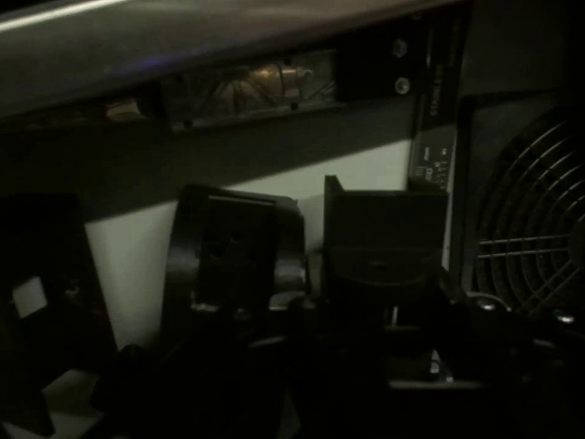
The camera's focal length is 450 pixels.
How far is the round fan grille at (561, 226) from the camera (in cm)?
19.9
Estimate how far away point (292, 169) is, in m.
0.178
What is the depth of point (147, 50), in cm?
9.4
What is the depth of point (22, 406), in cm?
15.5
